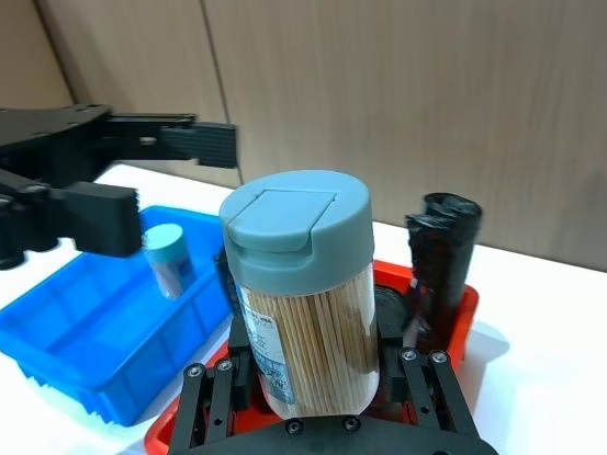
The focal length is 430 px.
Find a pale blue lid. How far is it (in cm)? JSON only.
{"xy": [298, 227], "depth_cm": 11.1}
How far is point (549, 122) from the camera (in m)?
0.437
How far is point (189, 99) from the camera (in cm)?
71.0
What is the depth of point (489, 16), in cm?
42.0
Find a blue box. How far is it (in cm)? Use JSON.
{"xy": [98, 334], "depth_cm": 48.6}
